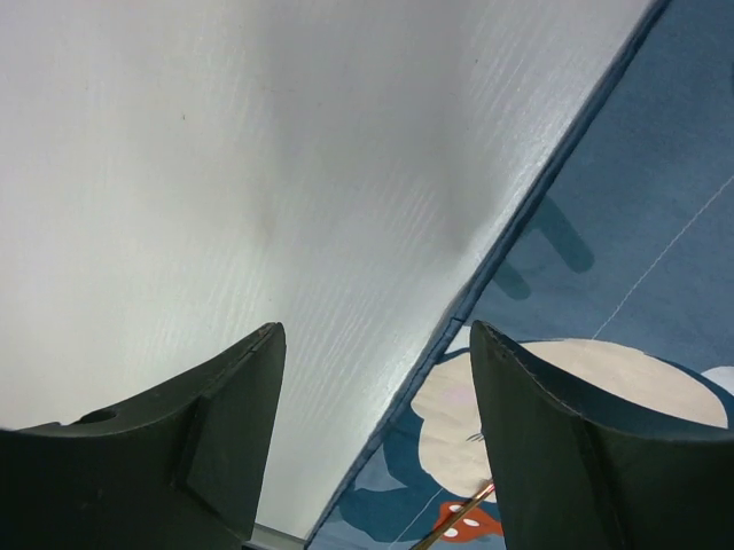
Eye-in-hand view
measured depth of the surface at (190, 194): 16.6 cm
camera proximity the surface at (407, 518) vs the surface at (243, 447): the surface at (243, 447)
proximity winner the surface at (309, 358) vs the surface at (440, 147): the surface at (440, 147)
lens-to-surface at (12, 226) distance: 18.9 cm
